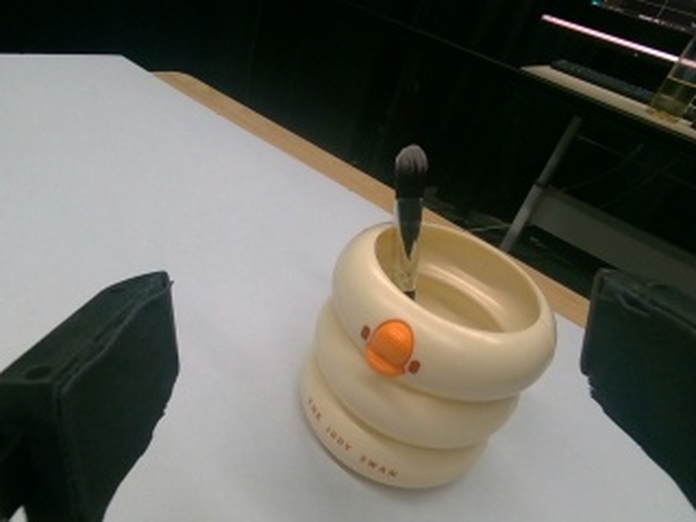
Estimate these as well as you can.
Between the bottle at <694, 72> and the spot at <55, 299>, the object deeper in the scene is the bottle at <694, 72>.
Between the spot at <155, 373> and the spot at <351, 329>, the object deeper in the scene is the spot at <351, 329>.
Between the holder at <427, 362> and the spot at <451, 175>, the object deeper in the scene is the spot at <451, 175>.
